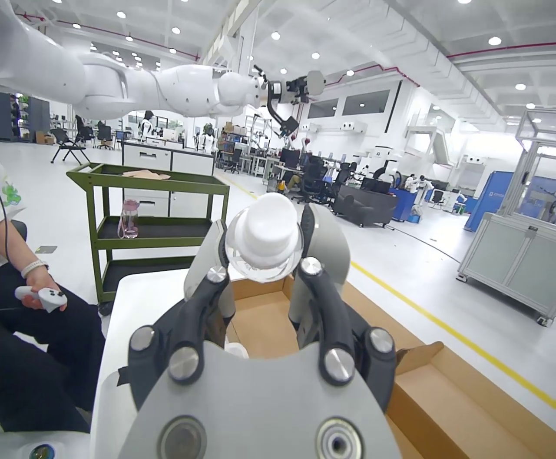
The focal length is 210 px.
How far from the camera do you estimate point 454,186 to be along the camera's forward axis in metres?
5.163

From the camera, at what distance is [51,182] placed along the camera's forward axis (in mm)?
2725

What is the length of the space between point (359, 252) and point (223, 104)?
2.325 meters

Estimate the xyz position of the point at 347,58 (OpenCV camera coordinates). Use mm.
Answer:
(1725, -3711, 4614)

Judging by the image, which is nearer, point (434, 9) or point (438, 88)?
point (434, 9)

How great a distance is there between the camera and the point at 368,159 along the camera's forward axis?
13.187ft

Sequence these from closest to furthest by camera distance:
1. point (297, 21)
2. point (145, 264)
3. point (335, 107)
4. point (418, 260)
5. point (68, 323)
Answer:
point (68, 323)
point (145, 264)
point (418, 260)
point (297, 21)
point (335, 107)

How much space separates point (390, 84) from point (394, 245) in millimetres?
4659

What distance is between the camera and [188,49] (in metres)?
5.616

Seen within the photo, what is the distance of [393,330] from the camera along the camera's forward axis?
21.14 inches

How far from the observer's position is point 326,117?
6264 mm

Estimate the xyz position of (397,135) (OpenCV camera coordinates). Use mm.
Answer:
(3094, -2079, 5004)

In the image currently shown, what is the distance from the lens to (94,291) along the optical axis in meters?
1.218

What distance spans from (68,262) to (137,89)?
1.605m

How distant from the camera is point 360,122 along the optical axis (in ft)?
18.482

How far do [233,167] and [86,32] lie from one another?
512.4 cm

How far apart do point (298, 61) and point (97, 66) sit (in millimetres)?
6196

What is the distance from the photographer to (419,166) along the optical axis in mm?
5038

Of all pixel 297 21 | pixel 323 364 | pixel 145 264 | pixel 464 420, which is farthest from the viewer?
pixel 297 21

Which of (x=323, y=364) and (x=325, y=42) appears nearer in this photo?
(x=323, y=364)

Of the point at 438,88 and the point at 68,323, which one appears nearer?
the point at 68,323

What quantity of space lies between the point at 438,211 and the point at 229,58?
6257 mm

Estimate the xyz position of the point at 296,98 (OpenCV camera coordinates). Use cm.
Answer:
(6.5, -33.2, 56.4)
